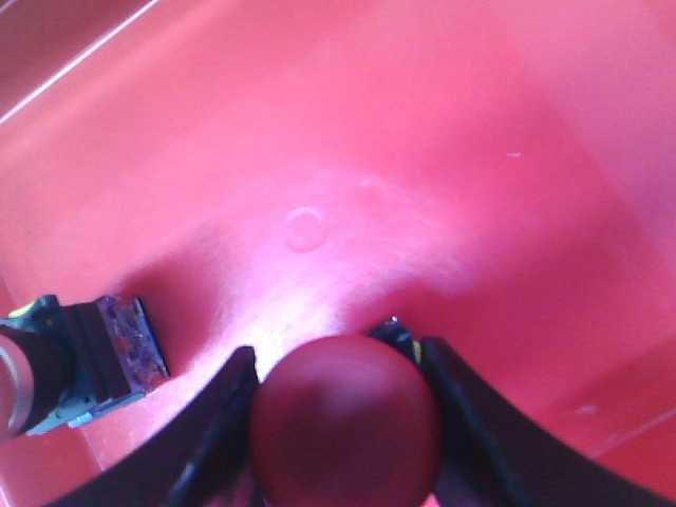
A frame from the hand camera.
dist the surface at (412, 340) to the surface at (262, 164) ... 8.2 centimeters
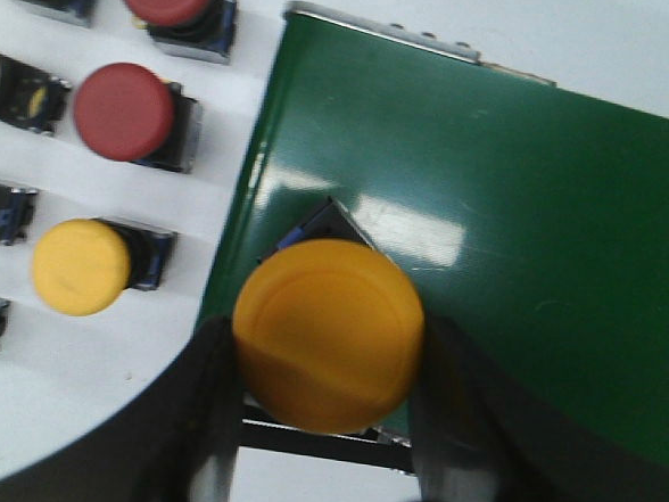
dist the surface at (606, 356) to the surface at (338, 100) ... 14.8 centimeters
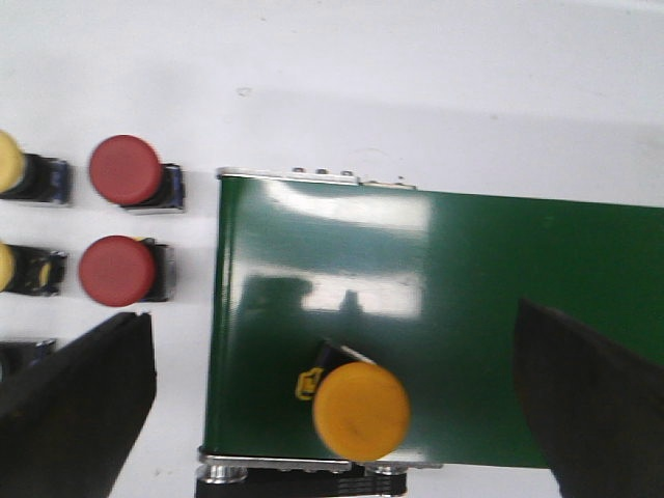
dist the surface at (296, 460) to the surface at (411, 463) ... 6.2 centimeters
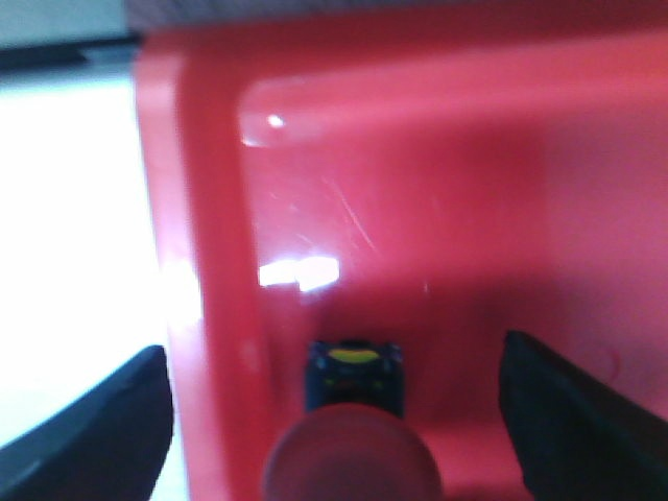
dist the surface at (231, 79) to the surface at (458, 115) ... 7.8 centimeters
